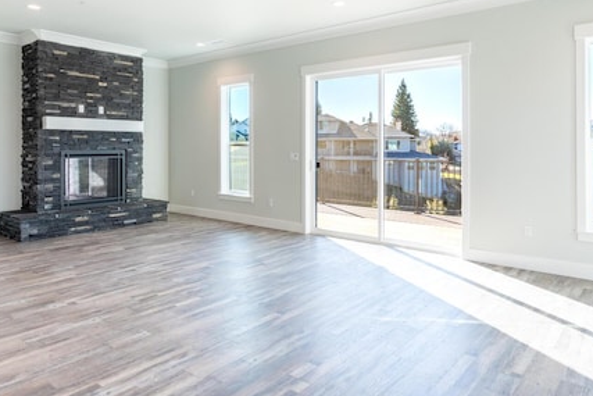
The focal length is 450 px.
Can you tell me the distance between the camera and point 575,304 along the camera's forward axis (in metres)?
3.61

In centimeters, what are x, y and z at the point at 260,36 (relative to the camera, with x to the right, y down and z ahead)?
(-52, -235, 641)

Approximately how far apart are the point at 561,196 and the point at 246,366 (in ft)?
11.3

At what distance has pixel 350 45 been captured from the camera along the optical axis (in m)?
5.85

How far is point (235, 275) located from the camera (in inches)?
177

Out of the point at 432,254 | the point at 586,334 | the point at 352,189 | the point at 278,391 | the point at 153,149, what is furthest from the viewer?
the point at 153,149

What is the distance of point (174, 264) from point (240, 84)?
3.52 m

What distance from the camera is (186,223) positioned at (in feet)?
24.5

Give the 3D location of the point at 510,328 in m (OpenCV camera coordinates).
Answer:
(1.50, 0.91, 3.19)

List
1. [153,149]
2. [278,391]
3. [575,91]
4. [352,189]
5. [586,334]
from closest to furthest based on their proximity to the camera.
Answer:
[278,391] < [586,334] < [575,91] < [352,189] < [153,149]

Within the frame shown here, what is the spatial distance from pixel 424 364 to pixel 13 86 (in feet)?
22.0

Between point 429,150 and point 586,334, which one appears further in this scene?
point 429,150

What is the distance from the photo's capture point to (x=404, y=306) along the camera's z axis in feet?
11.9

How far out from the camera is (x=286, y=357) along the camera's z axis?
110 inches

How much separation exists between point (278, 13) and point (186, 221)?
3.85m

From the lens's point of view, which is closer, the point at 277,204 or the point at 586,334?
the point at 586,334

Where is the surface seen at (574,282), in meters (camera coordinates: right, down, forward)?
(2.58, 0.78, 4.17)

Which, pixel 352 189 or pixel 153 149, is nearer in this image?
pixel 352 189

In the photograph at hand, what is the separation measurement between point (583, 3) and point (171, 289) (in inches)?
183

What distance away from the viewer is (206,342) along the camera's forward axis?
3032 millimetres

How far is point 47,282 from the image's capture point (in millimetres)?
4338

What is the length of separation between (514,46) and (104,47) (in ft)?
19.3

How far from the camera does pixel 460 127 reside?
505 cm
